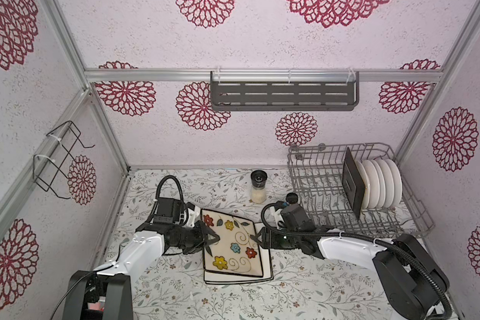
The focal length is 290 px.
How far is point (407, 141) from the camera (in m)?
1.149
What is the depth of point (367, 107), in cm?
106.9
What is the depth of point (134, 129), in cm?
112.1
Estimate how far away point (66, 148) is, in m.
0.818
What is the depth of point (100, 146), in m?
1.114
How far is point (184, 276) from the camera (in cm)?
92.2
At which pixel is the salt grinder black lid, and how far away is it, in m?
(259, 178), 1.042 m
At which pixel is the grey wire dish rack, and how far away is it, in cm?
(316, 169), 123.4 cm
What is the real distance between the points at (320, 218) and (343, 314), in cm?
34.1
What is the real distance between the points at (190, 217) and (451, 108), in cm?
97.4
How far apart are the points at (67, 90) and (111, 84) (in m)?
0.144
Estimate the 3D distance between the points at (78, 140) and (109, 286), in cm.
60.7
